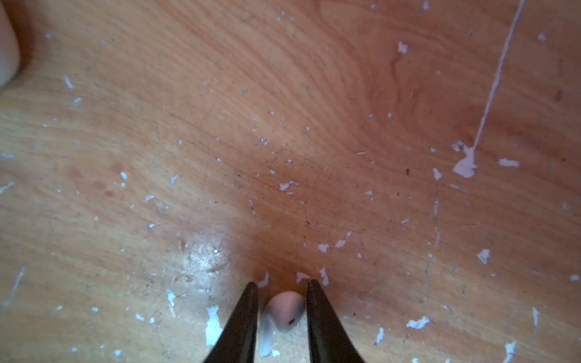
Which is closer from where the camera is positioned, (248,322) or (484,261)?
(248,322)

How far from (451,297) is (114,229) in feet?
0.543

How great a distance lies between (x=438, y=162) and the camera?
0.095m

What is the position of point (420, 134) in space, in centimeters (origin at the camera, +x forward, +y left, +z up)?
(9.3, -6.3, 1.8)

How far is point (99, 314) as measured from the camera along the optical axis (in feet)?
0.319

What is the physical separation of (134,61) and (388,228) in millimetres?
133

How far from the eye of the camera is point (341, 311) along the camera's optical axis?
0.101 meters

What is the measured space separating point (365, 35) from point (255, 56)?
4.8cm

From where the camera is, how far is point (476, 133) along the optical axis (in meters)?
0.094

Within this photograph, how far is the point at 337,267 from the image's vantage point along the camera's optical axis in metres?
0.098

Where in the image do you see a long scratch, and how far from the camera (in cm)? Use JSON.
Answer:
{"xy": [496, 79], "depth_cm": 9.2}

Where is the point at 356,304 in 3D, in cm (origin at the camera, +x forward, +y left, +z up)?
(10.0, -3.6, -6.0)

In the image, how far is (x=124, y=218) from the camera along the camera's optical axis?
0.093 meters

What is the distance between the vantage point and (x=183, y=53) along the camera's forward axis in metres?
0.086

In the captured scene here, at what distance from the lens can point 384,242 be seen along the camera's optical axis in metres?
0.098

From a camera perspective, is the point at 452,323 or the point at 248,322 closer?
the point at 248,322

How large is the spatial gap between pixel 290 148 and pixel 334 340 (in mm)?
67
